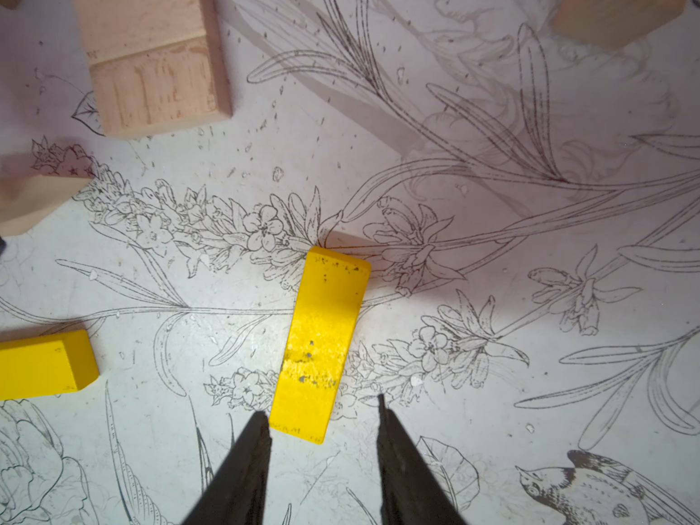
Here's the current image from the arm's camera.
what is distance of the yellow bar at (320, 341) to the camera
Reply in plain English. It's about 14.6 centimeters away.
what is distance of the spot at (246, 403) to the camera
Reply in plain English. It's about 17.2 centimeters away.
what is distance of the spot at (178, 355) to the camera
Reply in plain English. It's about 16.8 centimeters away.
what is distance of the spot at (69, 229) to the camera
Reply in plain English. It's about 15.7 centimeters away.
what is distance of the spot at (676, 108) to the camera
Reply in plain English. It's about 13.6 centimeters away.
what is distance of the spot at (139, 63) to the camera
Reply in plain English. It's about 12.6 centimeters away.
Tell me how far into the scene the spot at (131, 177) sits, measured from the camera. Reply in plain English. Close to 15.0 centimeters.
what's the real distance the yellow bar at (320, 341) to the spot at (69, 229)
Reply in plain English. Roughly 15.3 centimeters.
